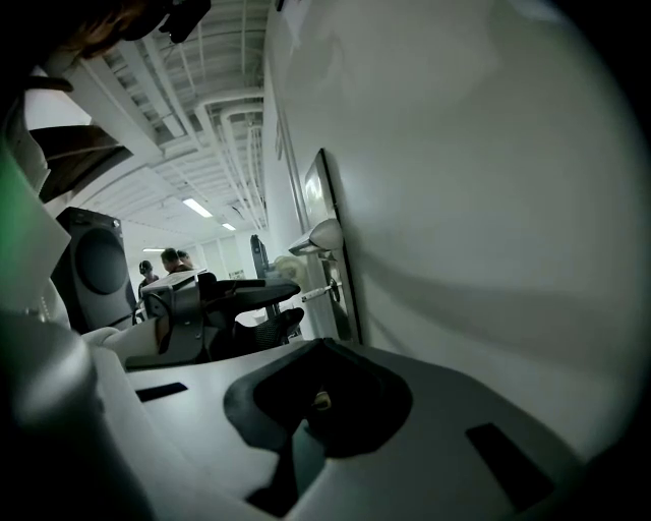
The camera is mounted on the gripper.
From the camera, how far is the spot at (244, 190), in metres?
Somewhere near 2.333 metres.
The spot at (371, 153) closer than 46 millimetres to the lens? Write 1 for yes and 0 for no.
0
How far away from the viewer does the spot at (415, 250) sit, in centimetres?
Its depth is about 10.5 centimetres.
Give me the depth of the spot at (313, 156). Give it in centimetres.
Somewhere near 21.3 centimetres.
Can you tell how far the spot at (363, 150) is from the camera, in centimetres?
12.0 centimetres, roughly.
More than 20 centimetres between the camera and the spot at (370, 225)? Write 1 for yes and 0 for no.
0
